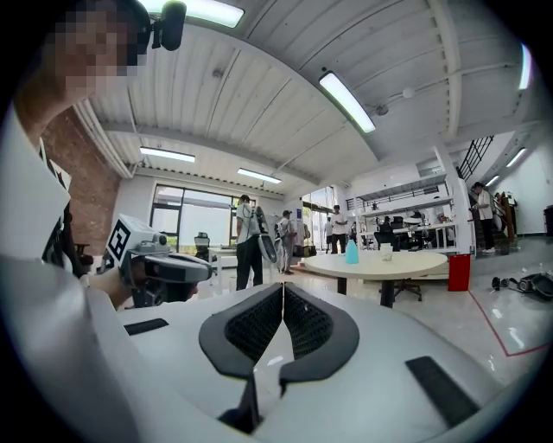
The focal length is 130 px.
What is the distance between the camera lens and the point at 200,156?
9.153 feet

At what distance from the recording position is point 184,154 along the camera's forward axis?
2134 millimetres

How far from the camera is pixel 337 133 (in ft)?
7.124

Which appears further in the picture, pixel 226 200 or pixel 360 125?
pixel 226 200

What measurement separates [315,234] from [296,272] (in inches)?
108.51

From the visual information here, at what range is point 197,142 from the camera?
6.859 ft

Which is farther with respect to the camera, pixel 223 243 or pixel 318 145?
pixel 223 243

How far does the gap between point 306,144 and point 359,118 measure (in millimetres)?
1283

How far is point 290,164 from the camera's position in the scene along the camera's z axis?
3.357 m

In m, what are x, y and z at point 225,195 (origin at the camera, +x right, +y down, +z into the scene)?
(-2.054, -0.909, 4.593)

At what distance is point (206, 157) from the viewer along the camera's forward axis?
113.22 inches

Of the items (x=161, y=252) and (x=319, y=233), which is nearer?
(x=161, y=252)

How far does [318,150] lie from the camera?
275.4 centimetres

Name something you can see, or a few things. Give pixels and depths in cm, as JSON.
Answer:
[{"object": "container", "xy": [352, 253], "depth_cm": 71.8}]

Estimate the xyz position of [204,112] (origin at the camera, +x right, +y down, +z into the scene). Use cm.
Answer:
(-127.2, -177.7, 161.2)

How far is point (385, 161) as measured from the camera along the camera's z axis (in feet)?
8.227

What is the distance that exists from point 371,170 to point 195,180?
16.822ft

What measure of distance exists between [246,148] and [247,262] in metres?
2.388
